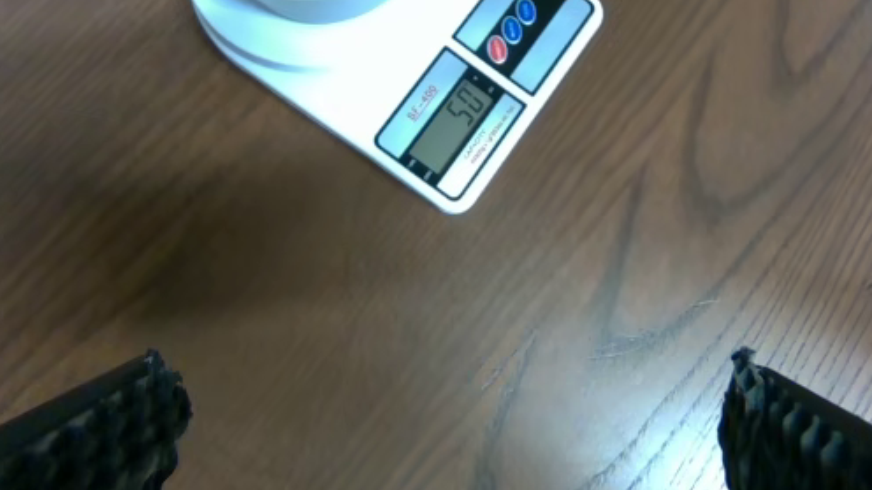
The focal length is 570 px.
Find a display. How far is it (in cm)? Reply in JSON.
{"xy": [466, 106], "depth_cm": 30.8}
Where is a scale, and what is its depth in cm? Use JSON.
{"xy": [428, 78], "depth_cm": 30.7}
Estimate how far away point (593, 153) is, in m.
0.324
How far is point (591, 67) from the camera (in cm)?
33.4
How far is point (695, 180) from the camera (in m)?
0.323
